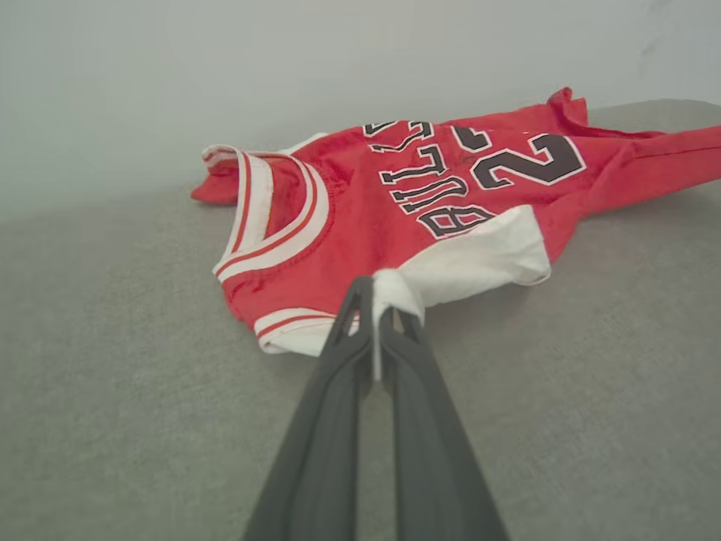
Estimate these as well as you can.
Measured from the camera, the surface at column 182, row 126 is 478 millimetres away.
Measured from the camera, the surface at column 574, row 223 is 271 millimetres away.
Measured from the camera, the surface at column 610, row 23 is 541 millimetres away.
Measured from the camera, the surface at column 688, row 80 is 677 millimetres away.
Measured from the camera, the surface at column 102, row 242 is 298 millimetres away.
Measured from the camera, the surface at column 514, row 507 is 162 millimetres away.
